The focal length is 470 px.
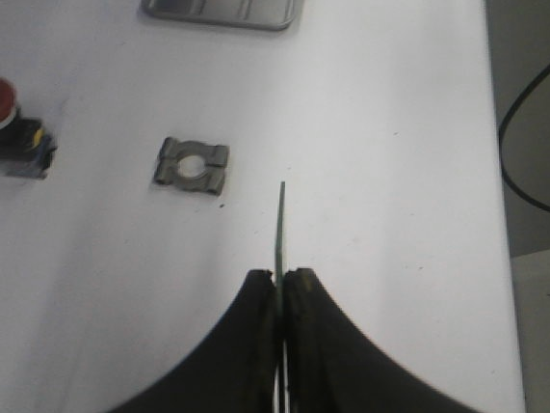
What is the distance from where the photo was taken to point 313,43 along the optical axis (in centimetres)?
43.4

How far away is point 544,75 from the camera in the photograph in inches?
16.77

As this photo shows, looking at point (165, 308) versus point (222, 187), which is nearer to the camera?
point (165, 308)

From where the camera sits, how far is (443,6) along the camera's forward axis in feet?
1.489

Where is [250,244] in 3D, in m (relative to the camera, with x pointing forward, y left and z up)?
(0.346, 0.018, -0.028)

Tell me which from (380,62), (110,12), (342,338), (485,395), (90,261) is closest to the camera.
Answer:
(342,338)

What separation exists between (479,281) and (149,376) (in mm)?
231

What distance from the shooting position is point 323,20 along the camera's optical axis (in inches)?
17.59

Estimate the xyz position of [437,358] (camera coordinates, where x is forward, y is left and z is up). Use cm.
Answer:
(31.0, -10.5, -9.8)

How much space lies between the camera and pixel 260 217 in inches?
13.99

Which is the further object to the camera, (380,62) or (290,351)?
(380,62)

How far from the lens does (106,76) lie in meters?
0.416

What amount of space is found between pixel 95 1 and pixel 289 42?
19.5 cm

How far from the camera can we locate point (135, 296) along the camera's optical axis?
1.081ft

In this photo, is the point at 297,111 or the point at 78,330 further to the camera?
the point at 297,111

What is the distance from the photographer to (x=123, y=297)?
0.329m

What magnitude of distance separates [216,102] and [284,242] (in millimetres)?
141

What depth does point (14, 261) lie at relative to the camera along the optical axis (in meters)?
0.341

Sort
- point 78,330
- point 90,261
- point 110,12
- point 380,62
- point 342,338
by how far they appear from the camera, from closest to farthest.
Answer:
point 342,338, point 78,330, point 90,261, point 380,62, point 110,12

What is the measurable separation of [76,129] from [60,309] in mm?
149

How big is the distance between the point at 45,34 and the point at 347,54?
0.916 ft

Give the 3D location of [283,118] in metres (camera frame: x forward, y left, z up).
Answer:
(0.396, -0.007, 0.074)

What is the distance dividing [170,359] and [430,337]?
171 mm
